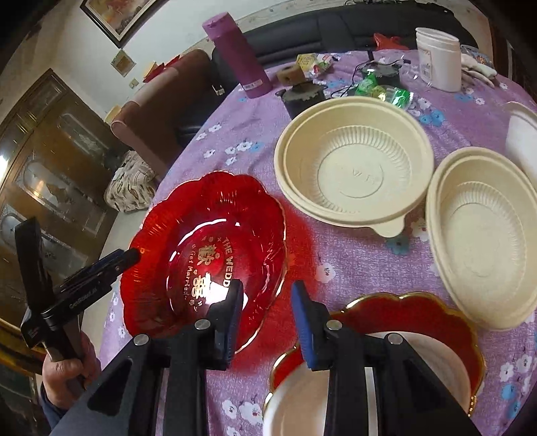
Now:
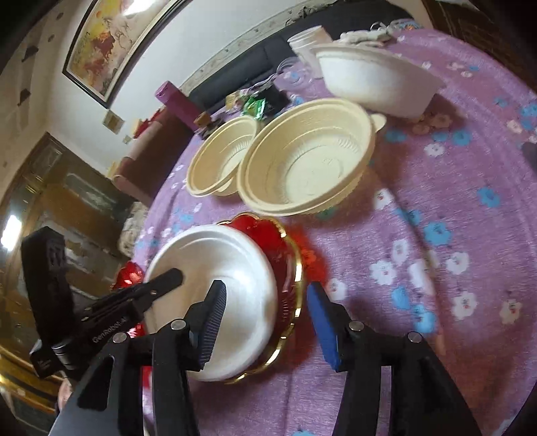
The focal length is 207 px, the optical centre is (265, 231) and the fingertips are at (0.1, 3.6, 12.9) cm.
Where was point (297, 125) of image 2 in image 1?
[475, 170]
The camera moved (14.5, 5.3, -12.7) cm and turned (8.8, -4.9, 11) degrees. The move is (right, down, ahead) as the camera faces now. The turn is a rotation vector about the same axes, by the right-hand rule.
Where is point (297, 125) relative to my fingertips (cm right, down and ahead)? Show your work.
Same point in image 1: (475, 170)
Lens distortion: too large to triangulate
Depth by eye: about 22.3 cm
Right of the camera: about 3.9 cm
Down from the camera: about -12.7 cm
From the fingertips = (right, down, depth) - fingertips = (3.9, -12.7, 22.3) - (0.1, 3.6, 12.9) = (3.8, -16.3, 9.4) cm
Between the fingers? no
